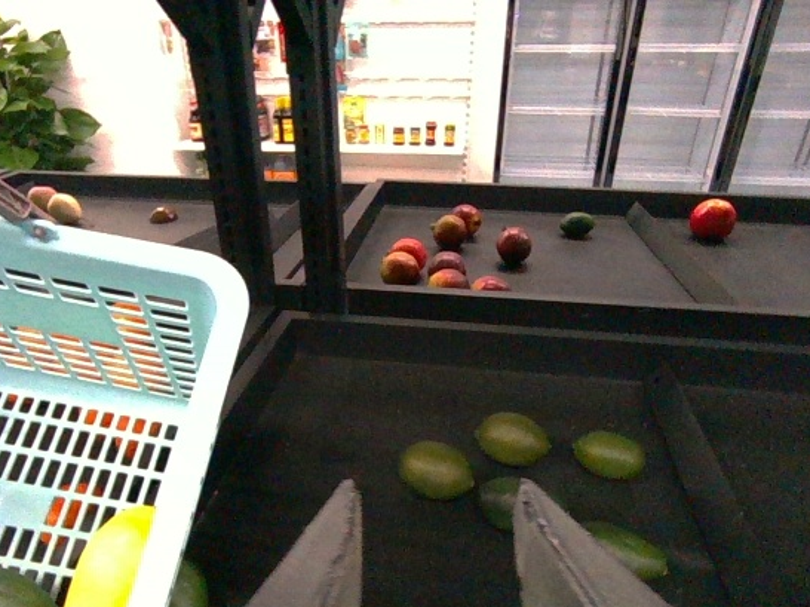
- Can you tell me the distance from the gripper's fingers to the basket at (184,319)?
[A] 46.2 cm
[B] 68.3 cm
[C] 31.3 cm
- C
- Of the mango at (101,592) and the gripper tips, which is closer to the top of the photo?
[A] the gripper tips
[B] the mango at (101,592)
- A
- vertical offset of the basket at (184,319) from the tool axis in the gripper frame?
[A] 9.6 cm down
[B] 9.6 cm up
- A
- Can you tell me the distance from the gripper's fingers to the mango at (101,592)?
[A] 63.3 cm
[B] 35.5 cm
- B
